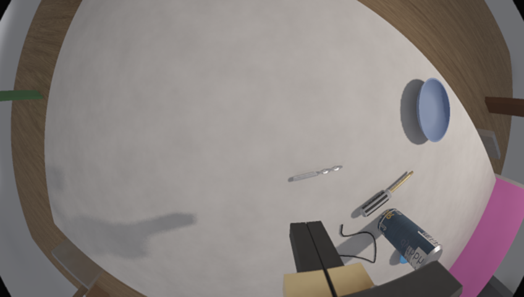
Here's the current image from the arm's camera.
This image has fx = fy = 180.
Q: How much should the claw move across and up or down to aim at the drill bit seen at (316, 173)?
(a) left 3.7 cm; up 1.7 cm
(b) right 3.7 cm; up 1.7 cm
A: b
Q: How much should the claw move across and up or down to aim at the bowl seen at (433, 109)?
(a) left 28.5 cm; down 12.5 cm
(b) right 28.5 cm; down 12.5 cm
(c) right 28.5 cm; up 12.5 cm
(d) left 28.5 cm; up 12.5 cm
A: c
Q: How much should the claw move across and up or down to aim at the can?
(a) right 18.1 cm; up 7.1 cm
(b) right 18.1 cm; down 7.1 cm
(c) left 18.1 cm; down 7.1 cm
(d) left 18.1 cm; up 7.1 cm
A: b
